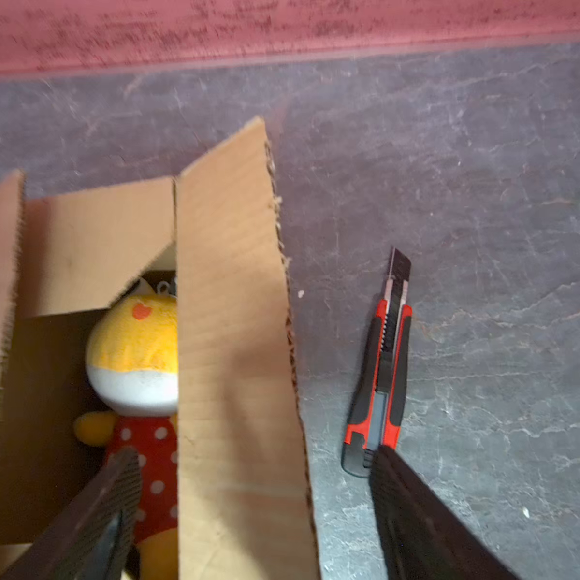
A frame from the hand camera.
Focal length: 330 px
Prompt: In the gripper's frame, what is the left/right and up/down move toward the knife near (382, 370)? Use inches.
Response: The sideways and vertical offset from the gripper's axis to the knife near (382, 370) is 4.5 inches right and 3.9 inches down.

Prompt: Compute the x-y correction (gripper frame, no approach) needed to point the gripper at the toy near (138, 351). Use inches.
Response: Aligning the claw with the toy near (138, 351) in the end effector's frame takes 3.0 inches left and 2.3 inches down.

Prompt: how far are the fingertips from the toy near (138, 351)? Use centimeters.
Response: Distance from the claw tips to the toy near (138, 351) is estimated at 15.6 centimeters.

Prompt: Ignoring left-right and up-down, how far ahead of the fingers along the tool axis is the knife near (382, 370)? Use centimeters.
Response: The fingertips would come level with the knife near (382, 370) after a forward move of 15.1 centimeters.

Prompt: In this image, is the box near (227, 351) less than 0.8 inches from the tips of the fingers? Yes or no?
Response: No.

